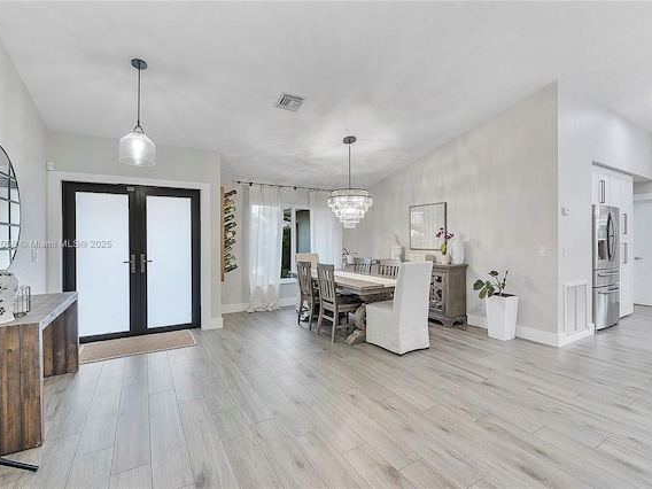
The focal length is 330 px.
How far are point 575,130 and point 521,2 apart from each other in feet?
6.97

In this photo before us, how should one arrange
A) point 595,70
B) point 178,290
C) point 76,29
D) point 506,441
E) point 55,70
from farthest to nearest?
1. point 178,290
2. point 595,70
3. point 55,70
4. point 76,29
5. point 506,441

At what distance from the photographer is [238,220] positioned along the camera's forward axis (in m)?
5.97

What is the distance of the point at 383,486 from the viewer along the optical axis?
167cm

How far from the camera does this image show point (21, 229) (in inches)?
114

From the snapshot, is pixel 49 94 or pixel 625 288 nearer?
pixel 49 94

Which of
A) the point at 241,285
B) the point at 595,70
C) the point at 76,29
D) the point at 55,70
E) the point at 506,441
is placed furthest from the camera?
the point at 241,285

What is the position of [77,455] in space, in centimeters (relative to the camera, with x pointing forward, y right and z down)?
(197, -144, 122)

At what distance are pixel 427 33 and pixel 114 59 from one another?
2581mm

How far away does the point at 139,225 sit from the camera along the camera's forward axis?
4.36 meters

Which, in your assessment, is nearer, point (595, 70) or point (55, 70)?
point (55, 70)

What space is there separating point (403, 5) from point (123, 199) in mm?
3821

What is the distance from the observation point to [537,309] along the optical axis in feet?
13.2

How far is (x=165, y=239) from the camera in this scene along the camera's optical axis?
452 centimetres

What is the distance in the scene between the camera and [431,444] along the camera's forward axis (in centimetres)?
201

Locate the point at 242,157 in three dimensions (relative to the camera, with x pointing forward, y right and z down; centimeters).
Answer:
(499, -123, -129)

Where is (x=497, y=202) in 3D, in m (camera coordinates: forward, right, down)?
(4.46, 2.31, -0.56)

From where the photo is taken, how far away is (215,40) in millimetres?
2621

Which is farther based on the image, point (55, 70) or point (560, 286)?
point (560, 286)

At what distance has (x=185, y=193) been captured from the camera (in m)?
4.61

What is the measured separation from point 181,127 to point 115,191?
120 cm

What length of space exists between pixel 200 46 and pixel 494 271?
4.10 m

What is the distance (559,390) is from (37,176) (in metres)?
5.24
